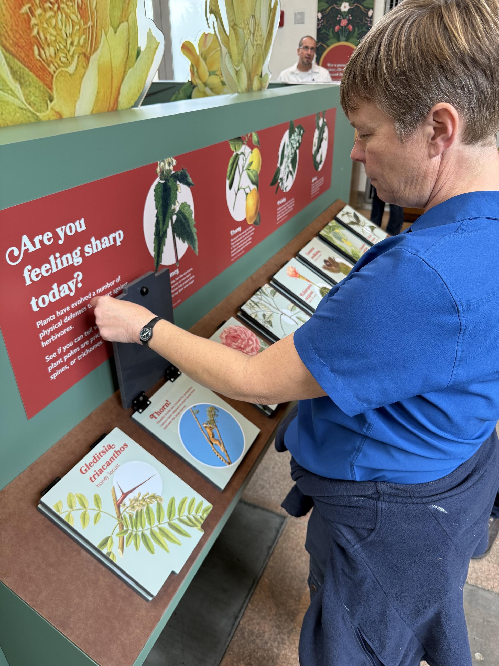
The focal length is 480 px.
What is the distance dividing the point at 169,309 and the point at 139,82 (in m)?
0.62

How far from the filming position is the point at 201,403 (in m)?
1.31

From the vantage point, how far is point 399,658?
99cm

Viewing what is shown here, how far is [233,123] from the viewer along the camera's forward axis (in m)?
1.53

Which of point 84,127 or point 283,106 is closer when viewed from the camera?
point 84,127

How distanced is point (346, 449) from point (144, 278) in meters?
0.63

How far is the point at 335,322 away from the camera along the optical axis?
0.73m

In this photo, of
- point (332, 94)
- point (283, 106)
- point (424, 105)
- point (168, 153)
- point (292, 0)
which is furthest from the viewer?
point (292, 0)

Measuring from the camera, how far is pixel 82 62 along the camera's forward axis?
42.3 inches

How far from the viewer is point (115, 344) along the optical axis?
1107 millimetres

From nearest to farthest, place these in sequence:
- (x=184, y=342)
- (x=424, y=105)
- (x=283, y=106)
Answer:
1. (x=424, y=105)
2. (x=184, y=342)
3. (x=283, y=106)

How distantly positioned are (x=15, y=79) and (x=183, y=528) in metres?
1.00

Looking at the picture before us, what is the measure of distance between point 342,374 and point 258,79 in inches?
65.0

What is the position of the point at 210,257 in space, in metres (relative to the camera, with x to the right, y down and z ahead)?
(-0.13, -0.25, 1.57)

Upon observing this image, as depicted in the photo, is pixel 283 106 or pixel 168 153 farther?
pixel 283 106

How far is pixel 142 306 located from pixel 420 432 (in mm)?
663

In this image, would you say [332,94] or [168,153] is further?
[332,94]

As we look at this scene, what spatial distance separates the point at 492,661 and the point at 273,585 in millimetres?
770

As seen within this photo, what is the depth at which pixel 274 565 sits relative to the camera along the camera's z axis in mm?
1893

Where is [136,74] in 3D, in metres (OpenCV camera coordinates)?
(-0.30, -0.69, 1.26)

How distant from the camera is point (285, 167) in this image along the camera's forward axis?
1.99 metres

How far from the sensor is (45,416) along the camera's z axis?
3.43 feet

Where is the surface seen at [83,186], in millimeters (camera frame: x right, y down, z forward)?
(-346, -305, 990)
